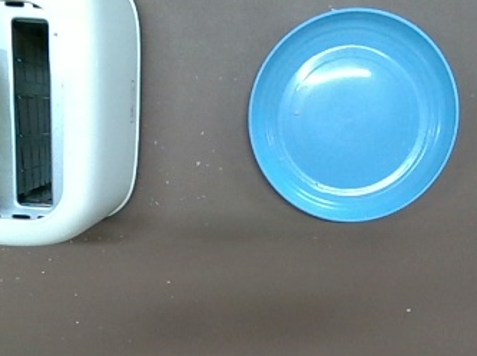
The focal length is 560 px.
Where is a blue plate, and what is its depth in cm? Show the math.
Position in the image: (355, 113)
Edges: (353, 9), (353, 222)
Apparent span = 222 − 9 = 213 px
Physical span ≈ 19.7 cm
Distance = focal length × physical span ÷ apparent span = 560 × 19.7 ÷ 213 = 51.8 cm
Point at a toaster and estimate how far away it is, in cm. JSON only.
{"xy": [75, 77], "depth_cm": 37.9}
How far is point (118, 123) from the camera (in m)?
0.452
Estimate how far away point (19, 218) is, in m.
0.403
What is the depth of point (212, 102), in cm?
54.0
